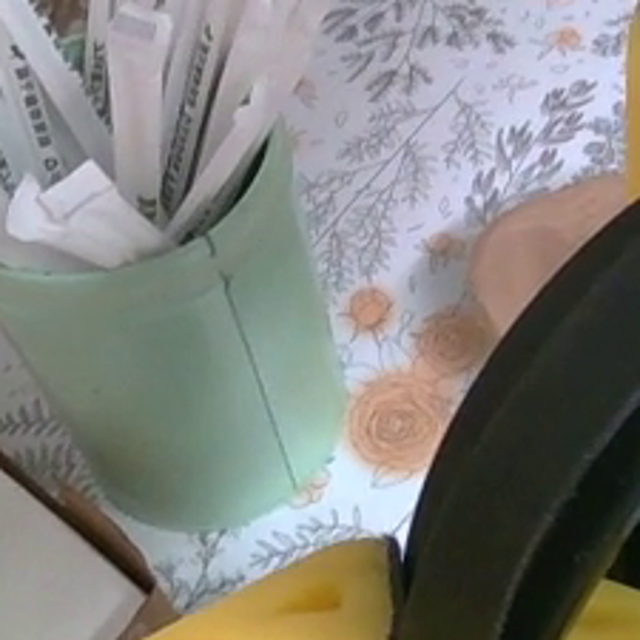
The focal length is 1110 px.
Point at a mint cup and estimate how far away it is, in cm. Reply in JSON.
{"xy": [186, 368], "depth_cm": 32.8}
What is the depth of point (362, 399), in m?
0.445
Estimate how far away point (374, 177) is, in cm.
52.1
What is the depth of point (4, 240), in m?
0.293
